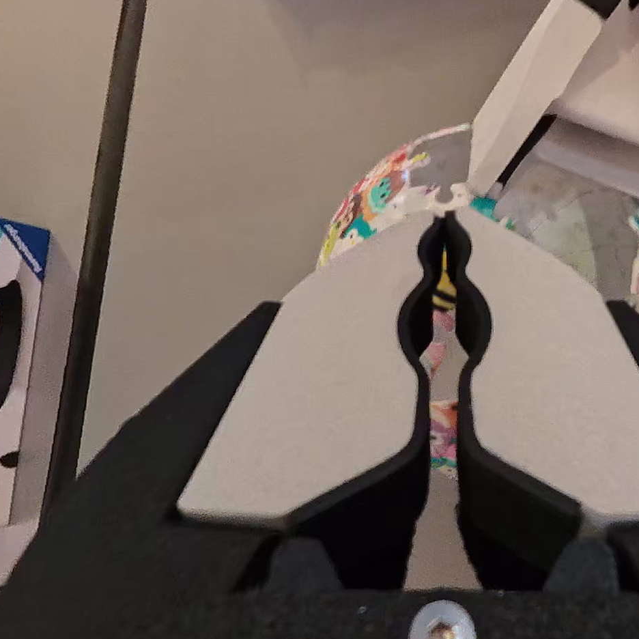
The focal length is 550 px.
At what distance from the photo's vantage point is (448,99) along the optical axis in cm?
29.1

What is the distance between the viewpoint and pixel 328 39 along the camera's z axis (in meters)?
0.336

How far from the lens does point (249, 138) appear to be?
359 millimetres

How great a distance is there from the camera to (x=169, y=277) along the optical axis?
378 mm

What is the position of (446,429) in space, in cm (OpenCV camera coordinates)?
(3.7, 3.1, 15.6)

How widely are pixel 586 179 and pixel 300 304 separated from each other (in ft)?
0.374

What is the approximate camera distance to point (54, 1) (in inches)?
18.53

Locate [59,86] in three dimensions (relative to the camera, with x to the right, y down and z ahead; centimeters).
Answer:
(-18.7, -17.9, 45.4)

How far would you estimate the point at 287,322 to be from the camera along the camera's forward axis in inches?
3.75

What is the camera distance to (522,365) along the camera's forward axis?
0.079 meters

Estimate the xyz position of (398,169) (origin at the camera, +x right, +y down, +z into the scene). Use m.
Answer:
(0.026, -0.048, 0.170)

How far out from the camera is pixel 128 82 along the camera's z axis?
419 mm

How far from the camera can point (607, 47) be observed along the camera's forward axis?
0.126m
